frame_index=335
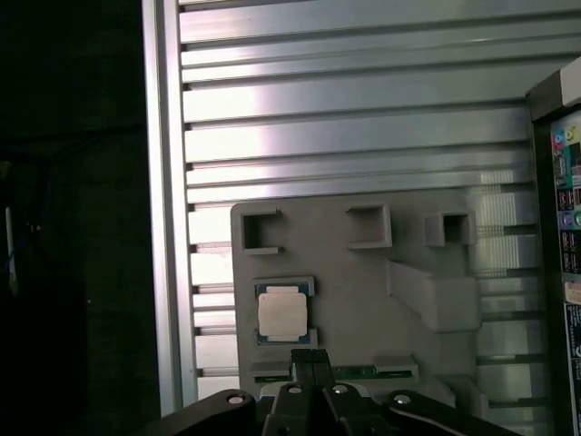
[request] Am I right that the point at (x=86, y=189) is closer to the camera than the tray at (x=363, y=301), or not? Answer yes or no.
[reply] No
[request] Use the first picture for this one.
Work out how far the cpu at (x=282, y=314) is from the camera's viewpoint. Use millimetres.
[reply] Approx. 322mm
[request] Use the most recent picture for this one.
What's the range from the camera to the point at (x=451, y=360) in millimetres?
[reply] Approx. 328mm
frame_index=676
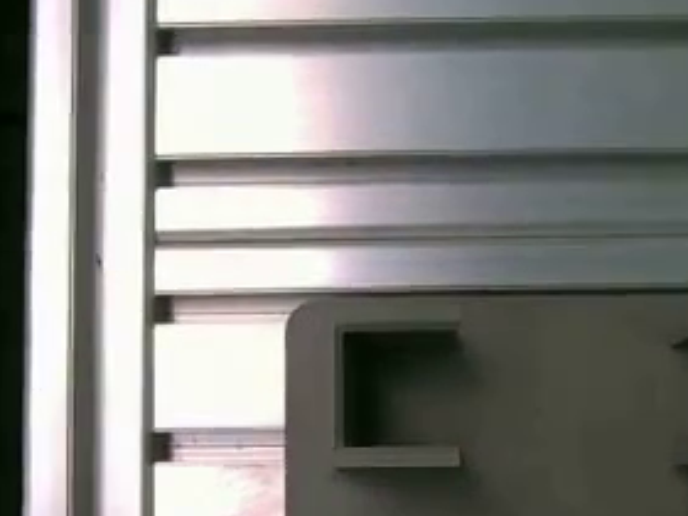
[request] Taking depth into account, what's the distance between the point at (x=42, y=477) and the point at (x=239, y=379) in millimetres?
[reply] Approx. 63mm
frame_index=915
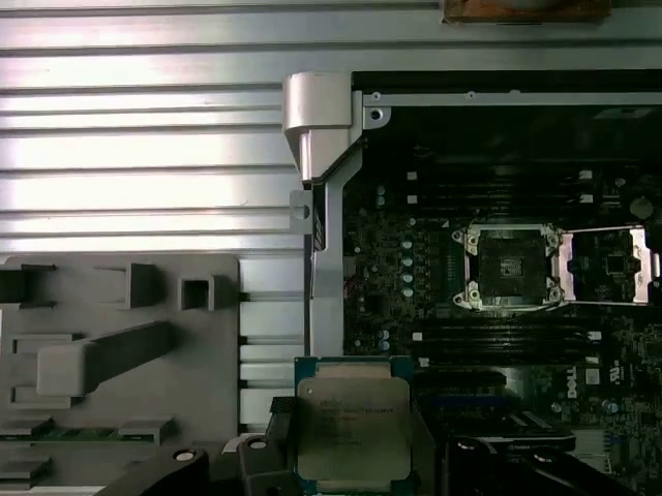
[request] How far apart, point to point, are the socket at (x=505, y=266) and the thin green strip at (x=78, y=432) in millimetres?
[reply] Approx. 402mm
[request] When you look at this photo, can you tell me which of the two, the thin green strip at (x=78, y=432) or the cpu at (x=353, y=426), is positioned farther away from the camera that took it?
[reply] The thin green strip
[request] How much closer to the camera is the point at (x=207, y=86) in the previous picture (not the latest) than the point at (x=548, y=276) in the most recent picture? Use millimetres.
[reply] 52mm
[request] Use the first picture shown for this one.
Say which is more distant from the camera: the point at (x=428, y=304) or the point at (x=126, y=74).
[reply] The point at (x=126, y=74)
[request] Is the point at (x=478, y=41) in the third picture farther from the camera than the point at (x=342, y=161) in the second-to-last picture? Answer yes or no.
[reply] Yes
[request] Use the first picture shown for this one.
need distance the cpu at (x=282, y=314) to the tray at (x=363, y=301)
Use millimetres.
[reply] Approx. 76mm
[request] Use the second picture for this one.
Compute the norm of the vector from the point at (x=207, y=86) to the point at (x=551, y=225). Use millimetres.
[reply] Approx. 109mm
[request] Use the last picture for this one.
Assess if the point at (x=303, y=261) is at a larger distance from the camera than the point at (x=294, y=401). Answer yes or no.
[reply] Yes
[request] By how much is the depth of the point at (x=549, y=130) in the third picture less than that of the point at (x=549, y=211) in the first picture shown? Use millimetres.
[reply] 51mm
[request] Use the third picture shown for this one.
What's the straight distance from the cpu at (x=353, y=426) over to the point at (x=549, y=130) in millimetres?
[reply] Approx. 226mm
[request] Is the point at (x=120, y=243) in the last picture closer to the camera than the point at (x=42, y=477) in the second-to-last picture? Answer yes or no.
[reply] No
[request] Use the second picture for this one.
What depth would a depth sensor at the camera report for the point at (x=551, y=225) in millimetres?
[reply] Approx. 284mm
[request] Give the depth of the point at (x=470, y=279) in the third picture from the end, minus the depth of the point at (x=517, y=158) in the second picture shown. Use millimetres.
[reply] -94mm
